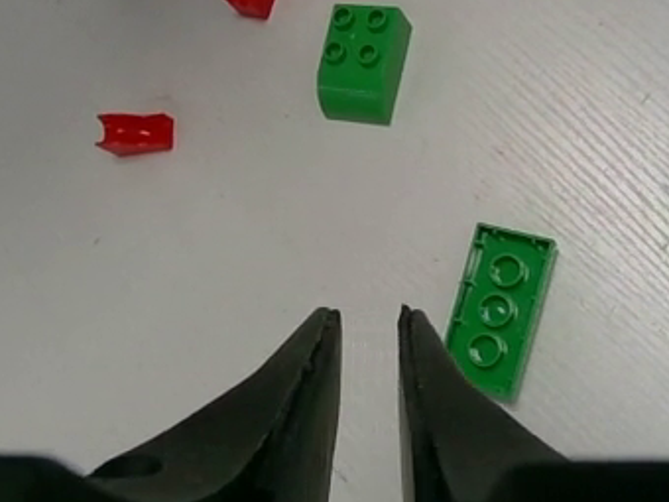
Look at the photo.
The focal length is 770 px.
- Which one is closer to the lens, the upturned green brick located at <500, 310> or pixel <162, 36>, in this image?
= upturned green brick located at <500, 310>
- Distance from camera to pixel <520, 296> minus distance to pixel <262, 499>: what is it? (Unit: cm)
= 22.7
- What is the depth value of pixel <183, 138>? (Unit: cm)
= 38.5
- Please compute the straight-line distance between pixel <585, 386> and the upturned green brick located at <500, 310>. (Unit: cm)
= 4.3
- Pixel <585, 386>: less than 14 cm from camera? Write 1 for yes and 0 for no.
= 0
- Report the depth value at pixel <662, 343>. (Unit: cm)
= 27.9
- what depth is pixel <483, 221> at
(Unit: cm)
= 31.6
